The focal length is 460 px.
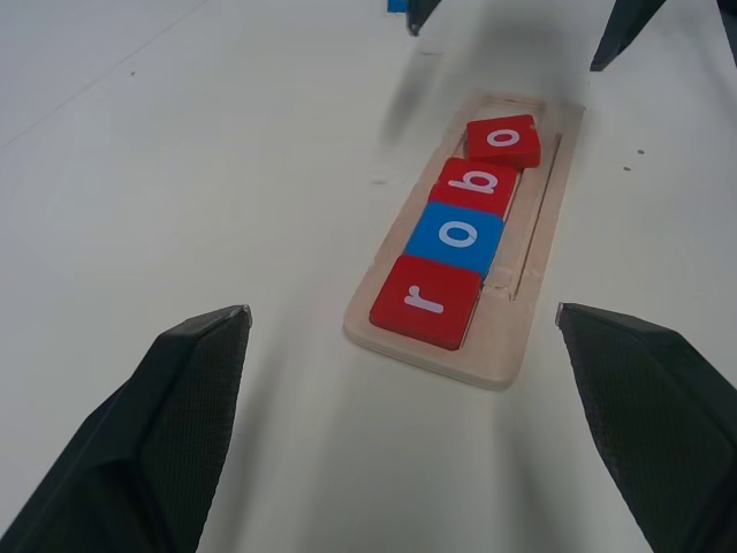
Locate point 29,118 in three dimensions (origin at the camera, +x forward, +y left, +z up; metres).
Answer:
(0.266, 0.203, 0.097)

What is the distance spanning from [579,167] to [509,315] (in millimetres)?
93

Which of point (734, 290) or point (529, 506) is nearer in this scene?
point (529, 506)

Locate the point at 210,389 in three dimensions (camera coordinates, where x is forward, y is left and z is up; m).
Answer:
(0.079, 0.028, -0.019)

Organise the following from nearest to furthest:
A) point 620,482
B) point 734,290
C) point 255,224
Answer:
1. point 620,482
2. point 734,290
3. point 255,224

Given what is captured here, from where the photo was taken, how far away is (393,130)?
22.2 cm

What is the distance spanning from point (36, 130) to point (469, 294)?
0.264 metres

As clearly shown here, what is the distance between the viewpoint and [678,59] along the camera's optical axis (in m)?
0.247

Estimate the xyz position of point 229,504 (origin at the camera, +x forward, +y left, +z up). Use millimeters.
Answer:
(118, 37, -59)

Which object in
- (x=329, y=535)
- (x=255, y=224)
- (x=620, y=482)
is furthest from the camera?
(x=255, y=224)

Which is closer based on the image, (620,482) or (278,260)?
(620,482)

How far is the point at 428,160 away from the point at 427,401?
110 millimetres

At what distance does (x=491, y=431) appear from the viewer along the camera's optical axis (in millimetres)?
126

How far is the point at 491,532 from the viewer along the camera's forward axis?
0.361 feet

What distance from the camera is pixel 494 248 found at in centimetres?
15.5

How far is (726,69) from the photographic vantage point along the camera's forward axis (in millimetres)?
237

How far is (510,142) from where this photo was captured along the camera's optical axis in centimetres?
18.9

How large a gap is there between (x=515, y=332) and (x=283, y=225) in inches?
3.93

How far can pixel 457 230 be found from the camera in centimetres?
16.1

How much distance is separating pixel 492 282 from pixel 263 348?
7.8 cm

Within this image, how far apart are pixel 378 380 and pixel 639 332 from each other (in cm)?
7.8

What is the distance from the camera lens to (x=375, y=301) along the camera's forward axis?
14.4 cm

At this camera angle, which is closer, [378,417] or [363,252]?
[378,417]
